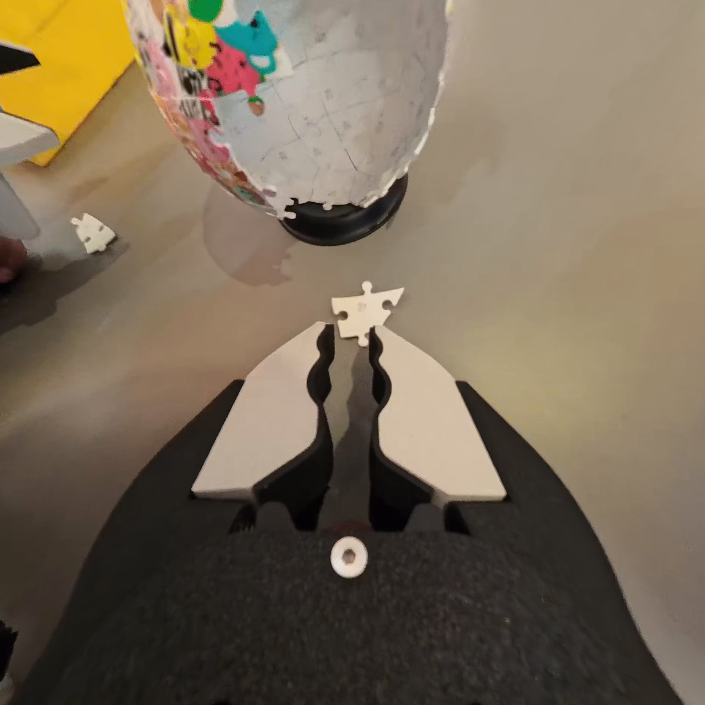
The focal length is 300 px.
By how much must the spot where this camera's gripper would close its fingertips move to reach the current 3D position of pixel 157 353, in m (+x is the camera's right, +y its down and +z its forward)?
(-0.125, 0.011, 0.047)

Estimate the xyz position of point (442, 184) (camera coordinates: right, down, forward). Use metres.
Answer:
(0.056, -0.105, 0.184)

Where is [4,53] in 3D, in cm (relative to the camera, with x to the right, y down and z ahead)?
(-18.8, -16.2, 16.0)

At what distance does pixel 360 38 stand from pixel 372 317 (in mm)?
109

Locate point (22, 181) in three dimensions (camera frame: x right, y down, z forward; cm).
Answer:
(-29.5, -15.3, 26.5)

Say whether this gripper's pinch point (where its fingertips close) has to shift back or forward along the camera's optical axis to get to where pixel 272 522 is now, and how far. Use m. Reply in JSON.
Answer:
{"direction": "back", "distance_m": 0.086}

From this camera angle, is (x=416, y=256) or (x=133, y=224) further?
(x=133, y=224)

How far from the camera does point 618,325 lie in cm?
14.4

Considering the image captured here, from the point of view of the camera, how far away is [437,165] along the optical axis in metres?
0.189

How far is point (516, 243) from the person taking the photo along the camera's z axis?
0.165m

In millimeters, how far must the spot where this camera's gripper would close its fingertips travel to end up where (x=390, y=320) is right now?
34

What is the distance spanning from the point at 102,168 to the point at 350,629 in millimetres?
353

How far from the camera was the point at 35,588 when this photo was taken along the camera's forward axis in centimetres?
16.4

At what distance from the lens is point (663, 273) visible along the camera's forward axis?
0.481 feet

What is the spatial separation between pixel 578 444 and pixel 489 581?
0.119 meters

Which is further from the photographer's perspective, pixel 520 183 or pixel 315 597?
pixel 520 183

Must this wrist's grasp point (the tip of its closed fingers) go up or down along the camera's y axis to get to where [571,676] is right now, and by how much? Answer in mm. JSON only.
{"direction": "down", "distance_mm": 52}

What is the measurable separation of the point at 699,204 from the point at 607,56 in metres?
0.117

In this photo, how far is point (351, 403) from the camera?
0.159 metres

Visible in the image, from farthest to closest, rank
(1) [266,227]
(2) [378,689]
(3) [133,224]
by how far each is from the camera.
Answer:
(3) [133,224] → (1) [266,227] → (2) [378,689]

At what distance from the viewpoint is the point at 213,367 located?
0.591ft

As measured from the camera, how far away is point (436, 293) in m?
0.166

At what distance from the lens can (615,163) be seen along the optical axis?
16.6 centimetres

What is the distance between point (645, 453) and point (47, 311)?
0.370 metres

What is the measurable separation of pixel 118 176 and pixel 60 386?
173 mm

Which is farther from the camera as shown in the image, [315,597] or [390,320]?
[390,320]

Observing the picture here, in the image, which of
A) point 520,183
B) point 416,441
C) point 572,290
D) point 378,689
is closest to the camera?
point 378,689
